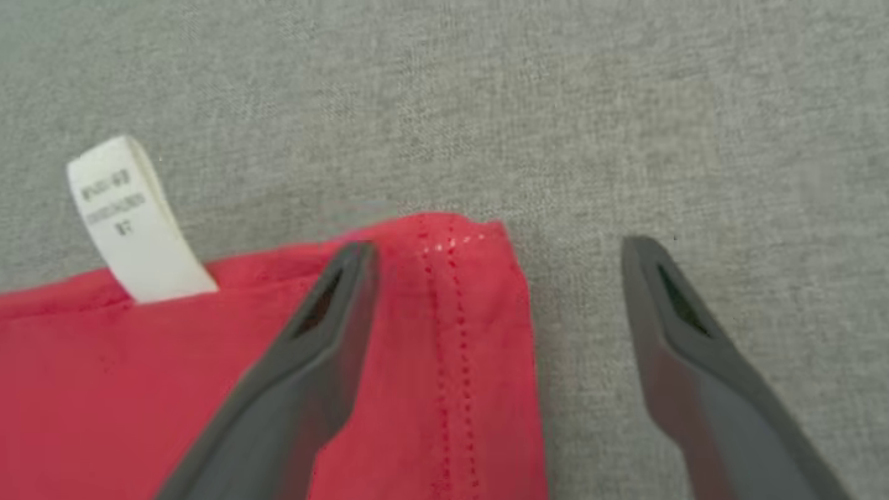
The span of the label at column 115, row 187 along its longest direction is 3.5 cm.
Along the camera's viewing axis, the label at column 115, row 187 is 11.7 cm out.
